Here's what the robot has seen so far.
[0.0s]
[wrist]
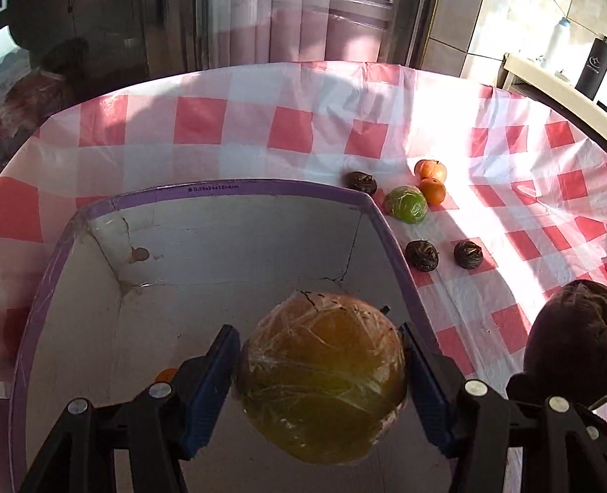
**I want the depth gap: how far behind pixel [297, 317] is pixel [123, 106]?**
Pixel [123, 106] sits 161 millimetres further back.

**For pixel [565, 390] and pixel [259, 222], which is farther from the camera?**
pixel [259, 222]

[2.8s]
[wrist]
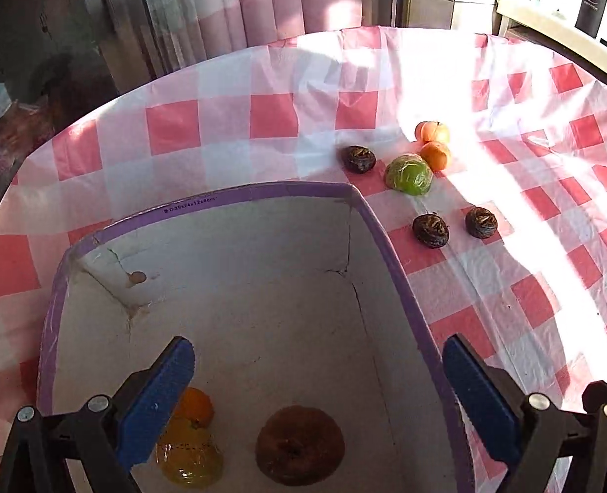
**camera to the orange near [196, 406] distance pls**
Looks like 210 millimetres.

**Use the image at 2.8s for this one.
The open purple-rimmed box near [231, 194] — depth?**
About 212 millimetres.

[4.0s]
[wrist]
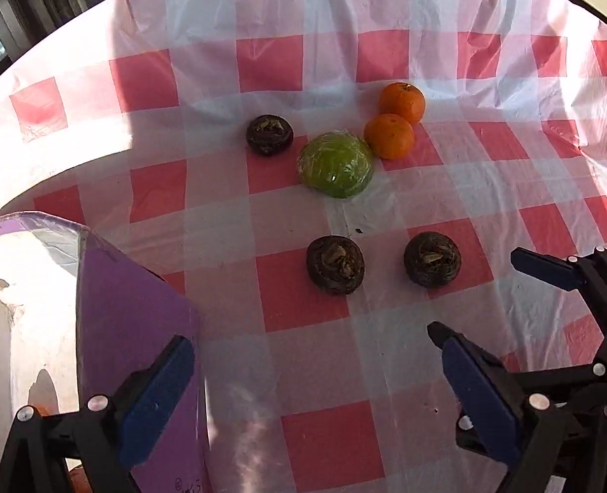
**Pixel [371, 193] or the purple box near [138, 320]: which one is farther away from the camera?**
Probably pixel [371, 193].

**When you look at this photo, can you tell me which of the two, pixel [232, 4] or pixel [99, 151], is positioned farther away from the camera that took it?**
The more distant is pixel [99, 151].

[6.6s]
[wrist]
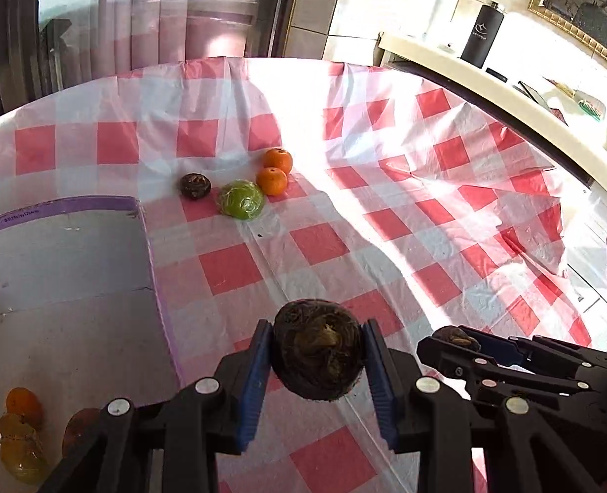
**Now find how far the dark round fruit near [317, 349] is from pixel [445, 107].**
It comes to 536 millimetres.

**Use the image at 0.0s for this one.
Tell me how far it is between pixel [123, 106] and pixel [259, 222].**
roughly 202 millimetres

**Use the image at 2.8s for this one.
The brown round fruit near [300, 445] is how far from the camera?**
I'd estimate 170 millimetres.

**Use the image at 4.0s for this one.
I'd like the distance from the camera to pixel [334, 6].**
It's about 191 millimetres away.

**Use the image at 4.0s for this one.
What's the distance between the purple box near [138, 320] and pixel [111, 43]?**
Looks like 211 millimetres.

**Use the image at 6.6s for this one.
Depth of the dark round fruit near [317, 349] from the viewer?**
Depth: 101 millimetres.

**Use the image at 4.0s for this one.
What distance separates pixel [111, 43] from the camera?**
It's 162 millimetres away.

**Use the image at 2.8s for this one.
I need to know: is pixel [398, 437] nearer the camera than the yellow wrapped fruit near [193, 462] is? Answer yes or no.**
No.

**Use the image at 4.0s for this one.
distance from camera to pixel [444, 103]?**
About 273 millimetres.

